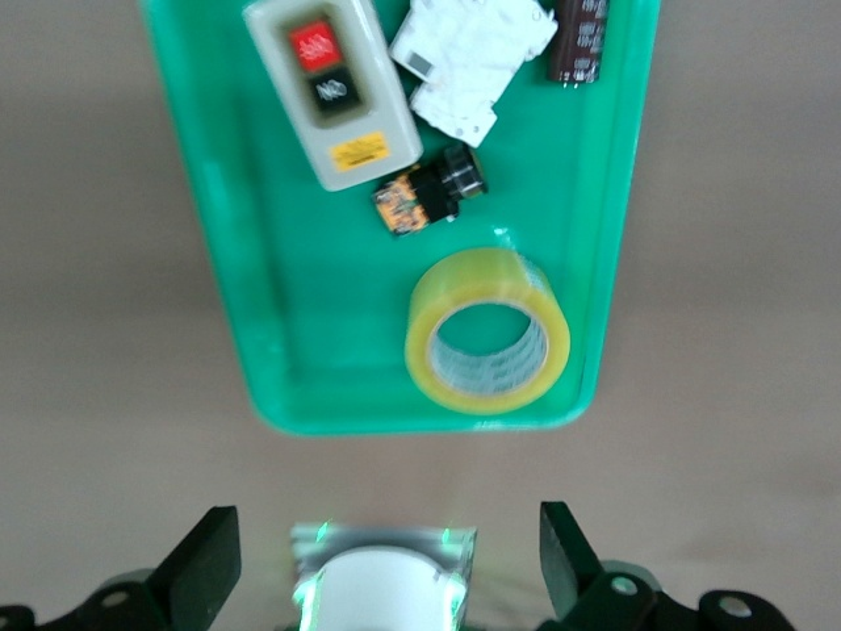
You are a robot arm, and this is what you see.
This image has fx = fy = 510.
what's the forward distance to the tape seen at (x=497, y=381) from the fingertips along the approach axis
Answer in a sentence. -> The approach-axis offset between the TCP and the tape seen at (x=497, y=381) is 21.2 cm.
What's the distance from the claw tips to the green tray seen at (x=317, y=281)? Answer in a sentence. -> The distance from the fingertips to the green tray seen at (x=317, y=281) is 23.3 cm.
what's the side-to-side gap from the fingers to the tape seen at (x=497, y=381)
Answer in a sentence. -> To line the gripper up with the tape seen at (x=497, y=381), it needs to move 6.3 cm right.
